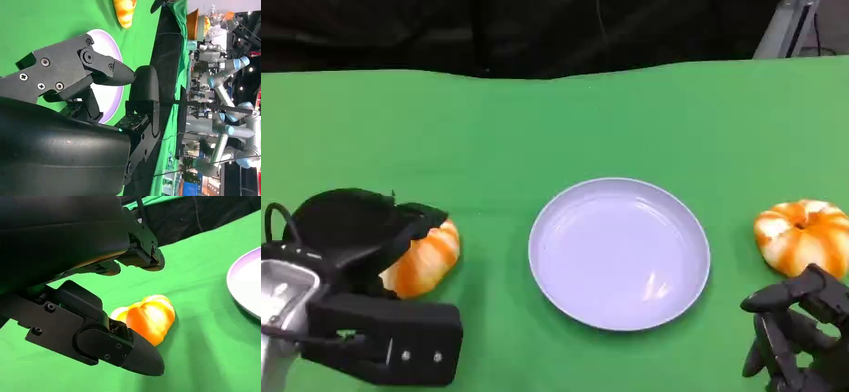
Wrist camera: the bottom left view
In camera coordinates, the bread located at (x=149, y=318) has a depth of 21.2 cm.
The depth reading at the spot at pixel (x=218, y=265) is 32.5 cm.
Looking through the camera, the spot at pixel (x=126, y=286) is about 40.2 cm away.
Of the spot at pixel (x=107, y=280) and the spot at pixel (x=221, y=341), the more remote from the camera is the spot at pixel (x=107, y=280).
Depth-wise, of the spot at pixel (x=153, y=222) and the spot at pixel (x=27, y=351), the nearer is the spot at pixel (x=27, y=351).
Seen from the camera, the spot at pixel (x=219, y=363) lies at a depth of 17.6 cm.
